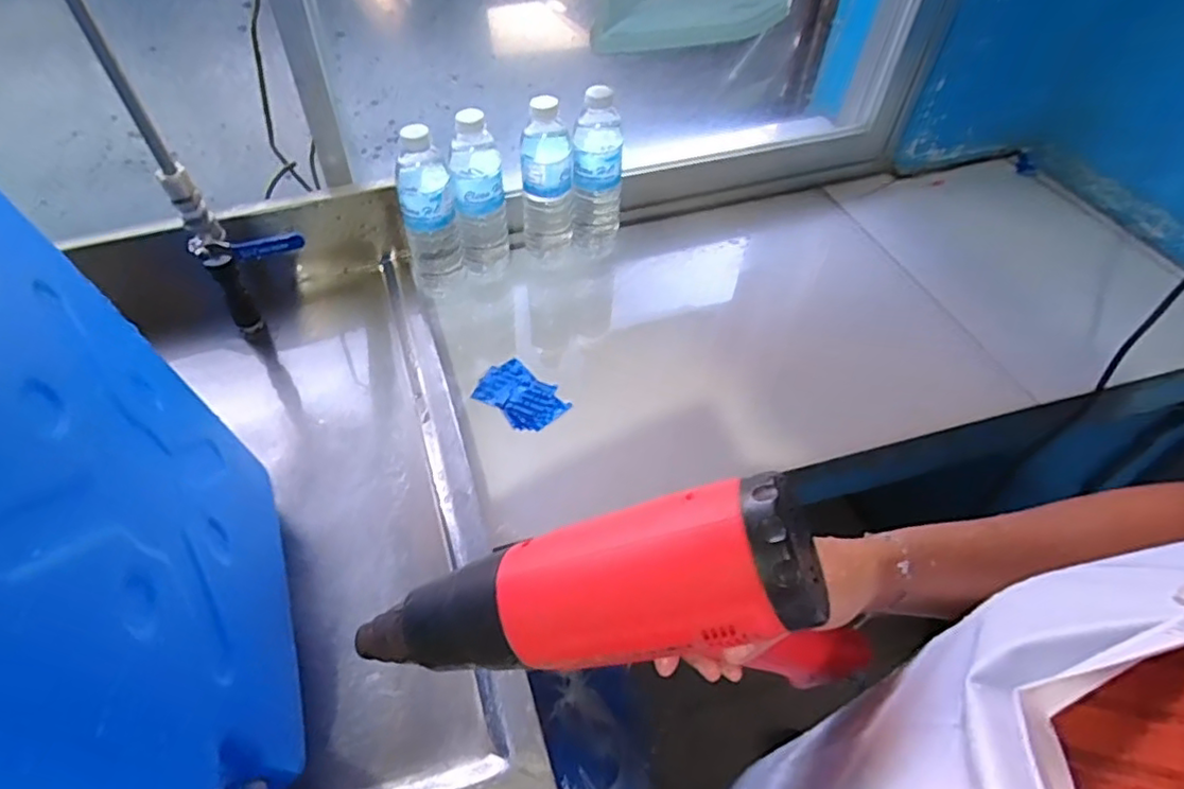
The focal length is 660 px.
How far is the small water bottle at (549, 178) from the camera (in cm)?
79.0
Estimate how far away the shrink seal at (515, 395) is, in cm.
71.5
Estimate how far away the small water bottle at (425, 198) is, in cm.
75.7
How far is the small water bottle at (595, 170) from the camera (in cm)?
80.3
